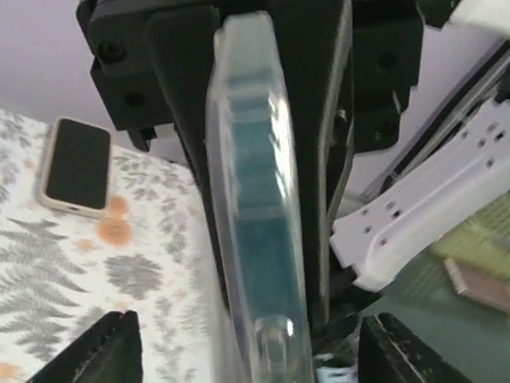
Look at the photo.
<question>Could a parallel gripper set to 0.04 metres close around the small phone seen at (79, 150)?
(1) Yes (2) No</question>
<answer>(2)</answer>
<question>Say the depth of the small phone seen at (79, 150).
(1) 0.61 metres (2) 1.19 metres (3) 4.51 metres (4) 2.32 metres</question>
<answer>(1)</answer>
